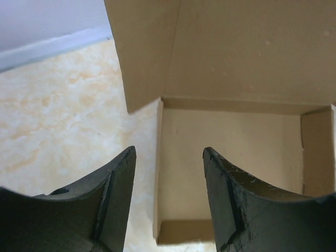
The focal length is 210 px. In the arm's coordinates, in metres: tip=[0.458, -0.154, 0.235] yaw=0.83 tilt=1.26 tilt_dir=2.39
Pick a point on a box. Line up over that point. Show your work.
Box: pixel (236, 141)
Spot straight below the gripper: (167, 184)
Offset right in the picture ≈ 0.119 m
Offset up in the picture ≈ 0.071 m
Picture right, in the arm's axes = (cos(yaw), sin(yaw)) = (cos(0.83), sin(0.83)) = (0.675, 0.738)
Picture up, in the arm's axes = (-sin(yaw), cos(yaw)) = (-0.738, 0.675)
Move = offset right * picture right + offset up * picture up = 0.119 * (0.675, 0.738) + 0.071 * (-0.738, 0.675) = (0.028, 0.136) m
Target = tip + move = (0.458, -0.154) + (0.028, 0.136) = (0.486, -0.018) m
Length of the move = sqrt(0.028^2 + 0.136^2) = 0.139 m
Lined up before moving (within 0.02 m)? 0.139 >= 0.02, so no
